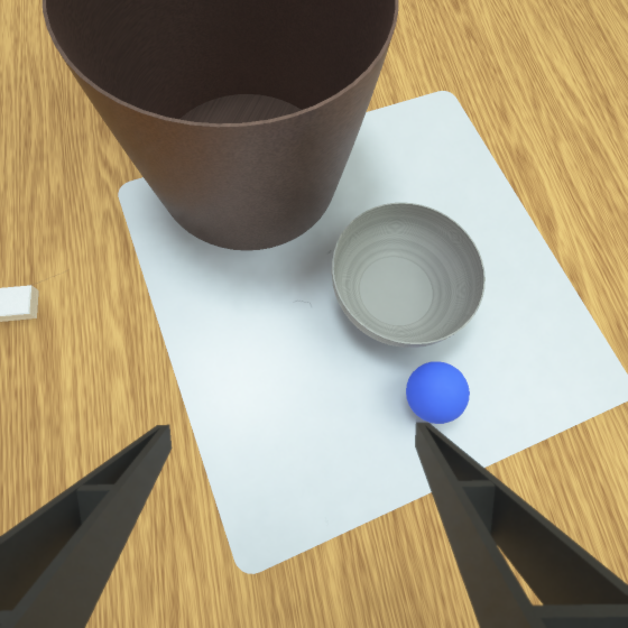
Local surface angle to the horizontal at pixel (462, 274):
59°
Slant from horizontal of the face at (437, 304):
33°
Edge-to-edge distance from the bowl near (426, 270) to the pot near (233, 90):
1 inch
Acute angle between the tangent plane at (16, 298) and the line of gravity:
90°
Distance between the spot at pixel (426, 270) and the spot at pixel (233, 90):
9 inches
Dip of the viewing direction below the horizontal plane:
71°
